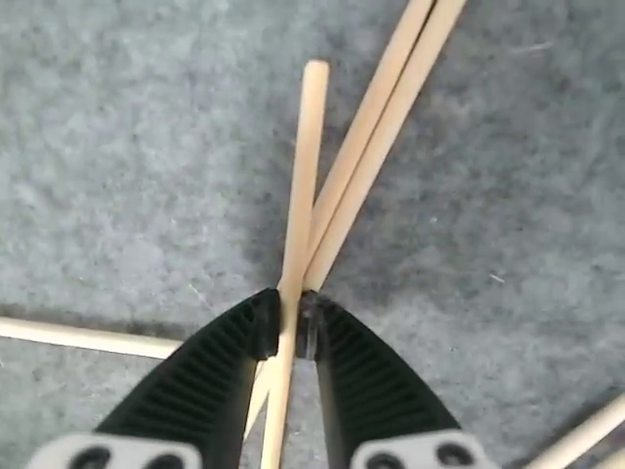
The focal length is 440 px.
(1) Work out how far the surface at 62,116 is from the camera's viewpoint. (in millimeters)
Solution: 119 millimeters.
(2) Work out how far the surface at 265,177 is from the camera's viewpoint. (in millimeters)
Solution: 117 millimeters.
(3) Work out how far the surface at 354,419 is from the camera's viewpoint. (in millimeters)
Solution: 86 millimeters.
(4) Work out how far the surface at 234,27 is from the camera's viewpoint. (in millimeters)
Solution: 107 millimeters.
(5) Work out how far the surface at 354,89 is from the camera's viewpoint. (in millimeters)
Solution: 108 millimeters.
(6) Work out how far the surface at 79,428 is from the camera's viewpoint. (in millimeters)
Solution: 150 millimeters.
